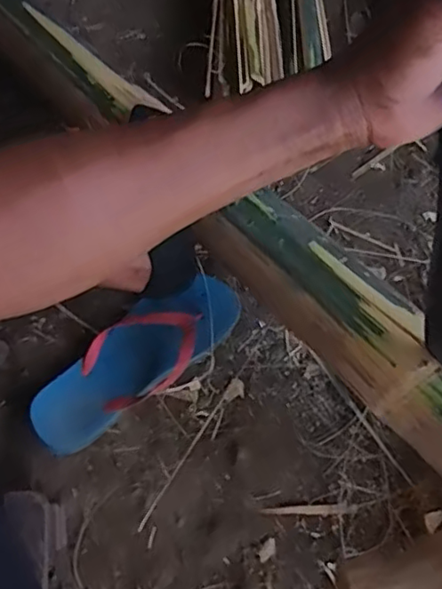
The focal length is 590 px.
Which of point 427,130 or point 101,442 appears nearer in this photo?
point 427,130

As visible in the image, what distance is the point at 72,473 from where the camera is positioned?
68.4 centimetres

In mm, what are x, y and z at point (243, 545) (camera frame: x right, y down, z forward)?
(23, 262, 653)

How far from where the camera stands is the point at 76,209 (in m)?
0.29

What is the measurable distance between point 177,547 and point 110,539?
0.07 meters

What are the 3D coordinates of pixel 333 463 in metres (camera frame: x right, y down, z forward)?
(0.124, 0.185, 0.679)

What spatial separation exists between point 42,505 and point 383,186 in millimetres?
576

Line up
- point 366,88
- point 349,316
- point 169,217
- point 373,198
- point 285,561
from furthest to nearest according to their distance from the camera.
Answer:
point 373,198 > point 285,561 > point 349,316 > point 169,217 > point 366,88

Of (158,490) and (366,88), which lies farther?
(158,490)

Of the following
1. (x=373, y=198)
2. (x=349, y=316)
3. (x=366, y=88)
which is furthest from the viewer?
(x=373, y=198)

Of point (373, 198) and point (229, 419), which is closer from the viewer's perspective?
point (229, 419)

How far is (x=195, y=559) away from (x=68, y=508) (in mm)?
150

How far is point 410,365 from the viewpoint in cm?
50.0

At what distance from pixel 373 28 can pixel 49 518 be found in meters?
0.51

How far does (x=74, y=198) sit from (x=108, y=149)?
3.0cm

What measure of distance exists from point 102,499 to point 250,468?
169 millimetres

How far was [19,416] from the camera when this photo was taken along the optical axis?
27.59 inches

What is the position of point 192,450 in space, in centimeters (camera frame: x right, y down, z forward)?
(-3.3, 17.6, 68.8)

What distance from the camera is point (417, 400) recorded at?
19.37 inches

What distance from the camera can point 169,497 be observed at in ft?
2.21

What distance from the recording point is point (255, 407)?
70.7 cm

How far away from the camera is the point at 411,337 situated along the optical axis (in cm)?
50.4

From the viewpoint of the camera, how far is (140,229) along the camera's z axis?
30.1cm
